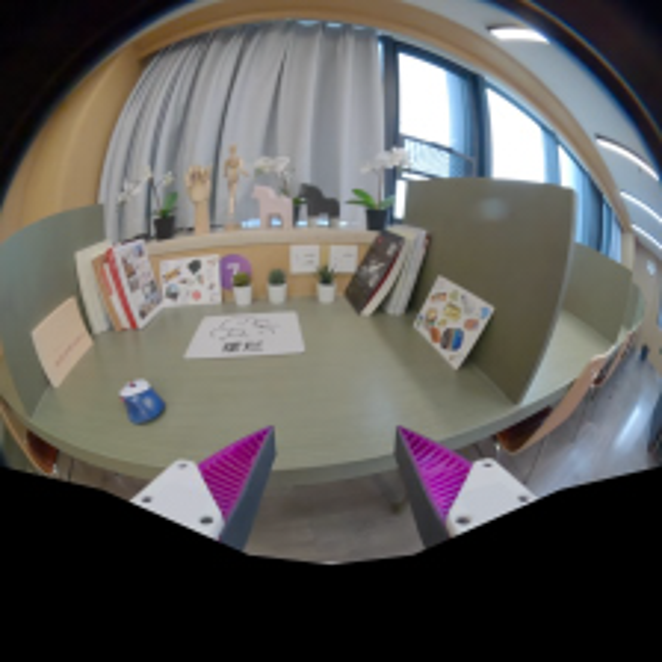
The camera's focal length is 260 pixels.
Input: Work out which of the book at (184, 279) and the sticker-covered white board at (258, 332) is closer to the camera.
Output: the sticker-covered white board
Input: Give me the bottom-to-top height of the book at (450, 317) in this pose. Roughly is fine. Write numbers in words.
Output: thirteen centimetres
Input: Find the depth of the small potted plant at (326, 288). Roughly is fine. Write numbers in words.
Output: seventy-five centimetres
